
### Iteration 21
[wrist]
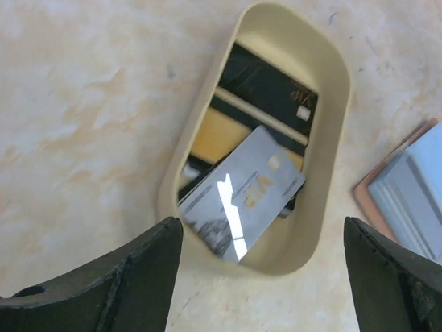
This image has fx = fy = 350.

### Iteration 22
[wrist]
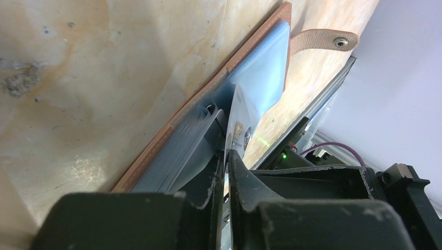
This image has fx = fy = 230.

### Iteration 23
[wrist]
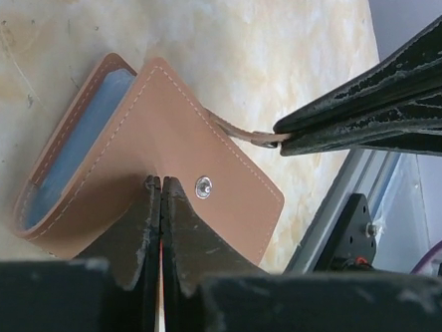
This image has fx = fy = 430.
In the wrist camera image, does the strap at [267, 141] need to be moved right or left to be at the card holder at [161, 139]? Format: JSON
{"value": "left"}
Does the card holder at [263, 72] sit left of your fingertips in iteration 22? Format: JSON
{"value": false}
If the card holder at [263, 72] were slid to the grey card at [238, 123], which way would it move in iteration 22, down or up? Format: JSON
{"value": "down"}
